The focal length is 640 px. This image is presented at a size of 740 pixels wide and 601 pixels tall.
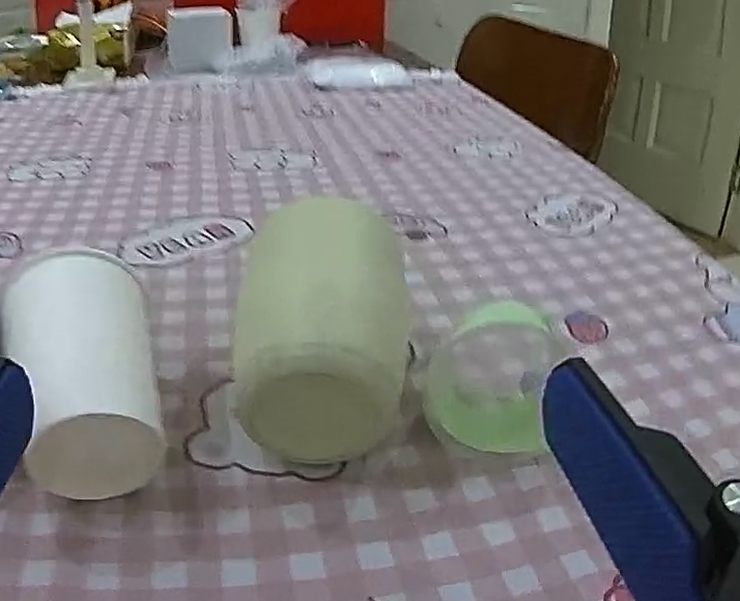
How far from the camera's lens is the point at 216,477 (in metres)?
0.25

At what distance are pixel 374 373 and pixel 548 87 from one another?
785 millimetres

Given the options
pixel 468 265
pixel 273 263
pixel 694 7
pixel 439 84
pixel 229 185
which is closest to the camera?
pixel 273 263

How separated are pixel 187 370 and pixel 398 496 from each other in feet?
0.41

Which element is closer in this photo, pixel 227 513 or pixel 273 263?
pixel 227 513

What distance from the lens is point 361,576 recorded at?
0.21 meters

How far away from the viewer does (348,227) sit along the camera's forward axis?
0.28m

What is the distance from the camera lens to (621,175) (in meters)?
2.42

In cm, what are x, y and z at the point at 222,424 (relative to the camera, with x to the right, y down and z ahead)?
(-6.3, 5.6, 27.5)

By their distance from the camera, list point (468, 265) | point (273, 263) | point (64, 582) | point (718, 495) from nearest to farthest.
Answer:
point (718, 495) → point (64, 582) → point (273, 263) → point (468, 265)

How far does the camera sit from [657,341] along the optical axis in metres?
0.34

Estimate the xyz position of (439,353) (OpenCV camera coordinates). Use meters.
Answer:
(0.028, 0.022, 0.257)

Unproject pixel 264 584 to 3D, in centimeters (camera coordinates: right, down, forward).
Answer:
(-3.3, 10.0, 20.6)

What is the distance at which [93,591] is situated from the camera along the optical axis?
0.628 ft

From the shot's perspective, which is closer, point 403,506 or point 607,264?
point 403,506

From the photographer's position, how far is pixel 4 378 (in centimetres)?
9.7

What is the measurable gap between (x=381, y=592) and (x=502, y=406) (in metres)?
0.11

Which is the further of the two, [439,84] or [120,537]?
[439,84]

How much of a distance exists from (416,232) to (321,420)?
0.789 feet

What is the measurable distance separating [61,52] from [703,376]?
0.93 meters

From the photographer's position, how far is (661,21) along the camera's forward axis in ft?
6.64

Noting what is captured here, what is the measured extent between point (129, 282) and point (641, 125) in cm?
240.2

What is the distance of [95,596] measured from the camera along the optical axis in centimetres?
19.0
